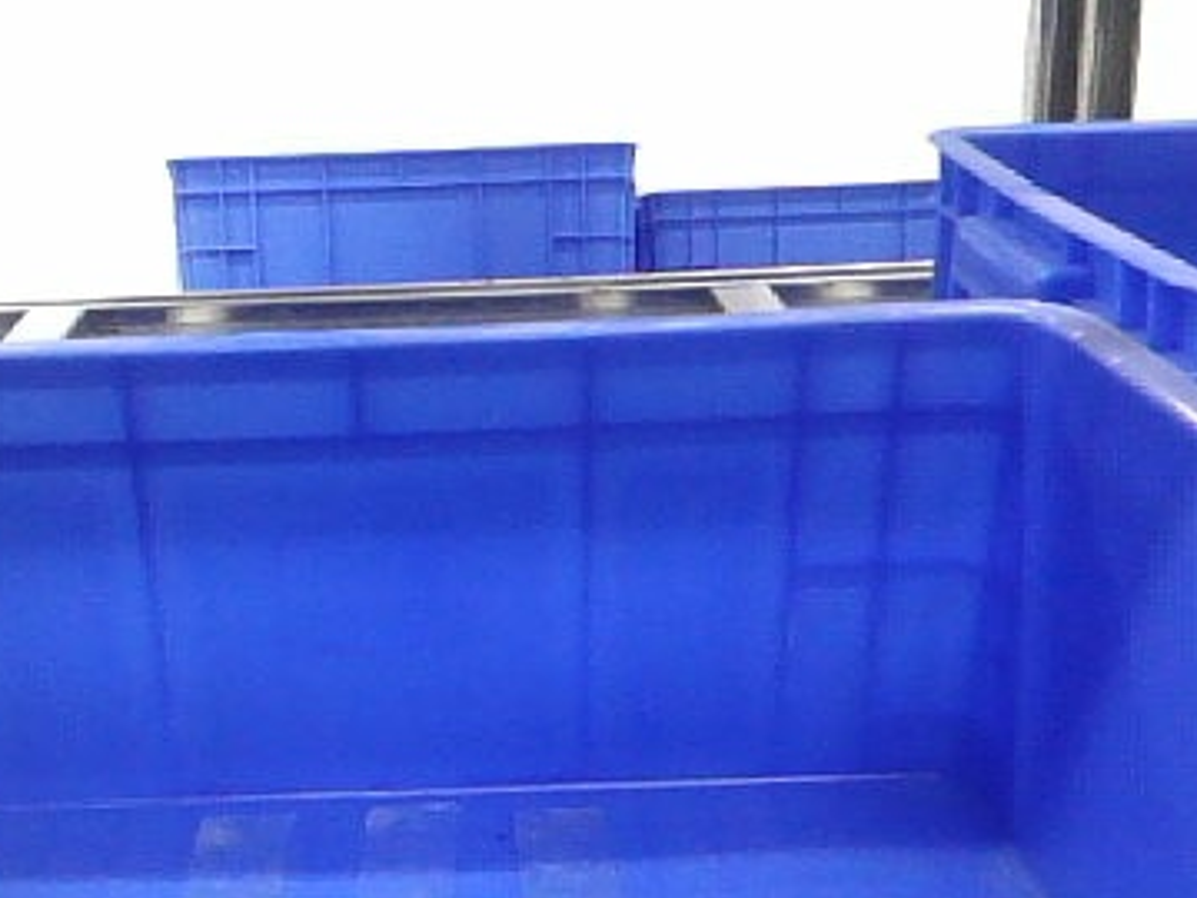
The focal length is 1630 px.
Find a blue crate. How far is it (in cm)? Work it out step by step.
Location: (530, 207)
Edge pixels: (176, 225), (631, 208)
Apparent size = sqrt((631 - 176)**2 + (225 - 208)**2) = 455 px
Actual size ~ 42.5 cm
Distance = focal length * actual size / apparent size = 1630 * 42.5 / 455 = 152.3 cm
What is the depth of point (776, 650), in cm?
53.0
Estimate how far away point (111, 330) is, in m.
1.154
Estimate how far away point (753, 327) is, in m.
0.487
